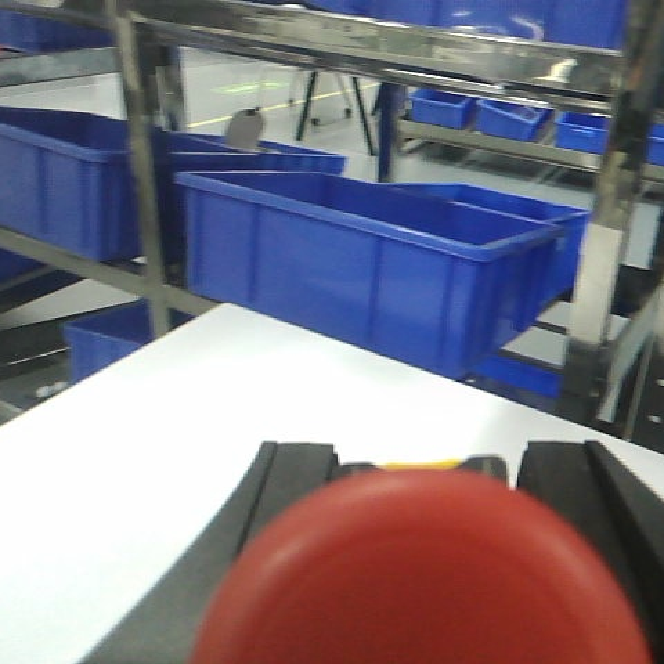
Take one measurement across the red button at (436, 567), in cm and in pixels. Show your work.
Actual size ~ 3.8 cm
Edges: (233, 567), (605, 567)
Size in the image = 605 - 233 = 372 px
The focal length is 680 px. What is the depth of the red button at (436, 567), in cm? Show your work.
Depth = focal length * actual size / size in the image = 680 * 3.8 / 372 = 6.9 cm
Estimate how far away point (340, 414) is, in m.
0.686
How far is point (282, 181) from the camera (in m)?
1.152
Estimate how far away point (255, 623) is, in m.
0.065
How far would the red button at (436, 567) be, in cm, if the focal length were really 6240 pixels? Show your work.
Depth = focal length * actual size / size in the image = 6240 * 3.8 / 372 = 63.7 cm
